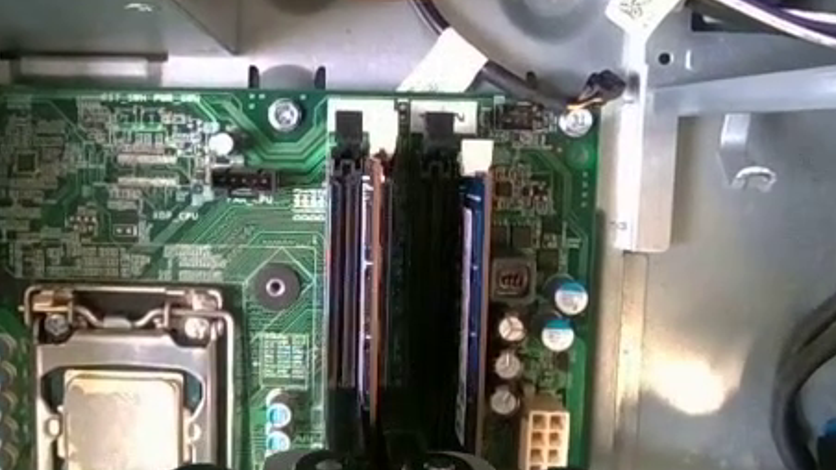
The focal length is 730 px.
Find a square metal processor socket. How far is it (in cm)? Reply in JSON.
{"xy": [122, 437], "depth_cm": 18.6}
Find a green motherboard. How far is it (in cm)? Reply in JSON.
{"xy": [8, 302], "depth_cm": 18.7}
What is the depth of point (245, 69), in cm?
19.1
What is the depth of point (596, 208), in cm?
19.2
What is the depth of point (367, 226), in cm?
15.7
